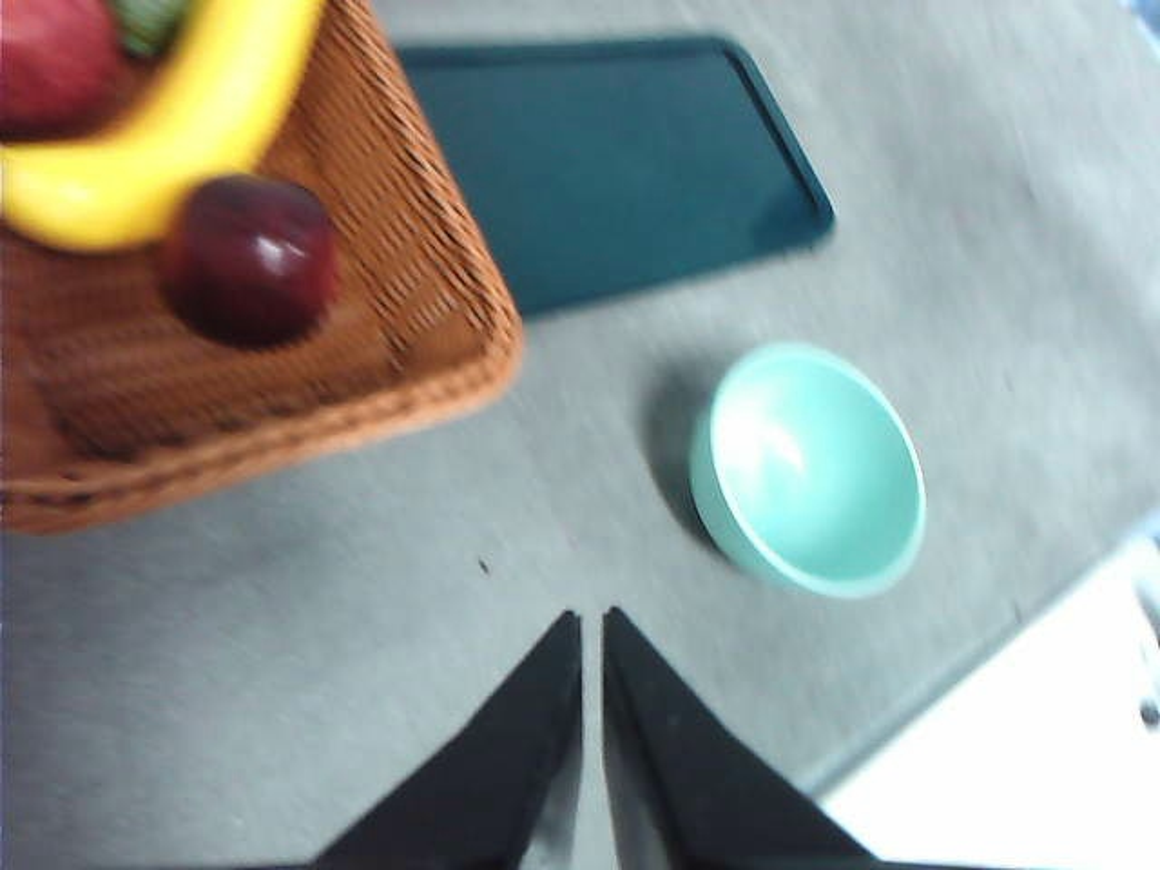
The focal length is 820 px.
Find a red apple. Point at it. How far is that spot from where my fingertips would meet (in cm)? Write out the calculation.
Where the fingertips would meet: pixel (600, 633), depth: about 12.3 cm
Red apple: pixel (251, 245), depth: about 28.8 cm
Ahead = object depth - fingertip depth = 28.8 - 12.3 = 16.5 cm
Right of the fingertips: about -12.1 cm
Down from the fingertips: about -9.6 cm
Distance = sqrt(ahead^2 + right^2 + down^2) = sqrt(16.5^2 + (-12.1)^2 + (-9.6)^2) = 22.6 cm
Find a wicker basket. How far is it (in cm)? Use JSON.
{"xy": [135, 415], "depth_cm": 30.9}
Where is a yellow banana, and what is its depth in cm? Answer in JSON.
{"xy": [102, 191], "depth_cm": 29.1}
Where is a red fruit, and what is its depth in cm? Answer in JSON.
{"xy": [58, 44], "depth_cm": 28.6}
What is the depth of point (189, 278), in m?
0.29
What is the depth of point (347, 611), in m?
0.32
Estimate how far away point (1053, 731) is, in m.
0.46
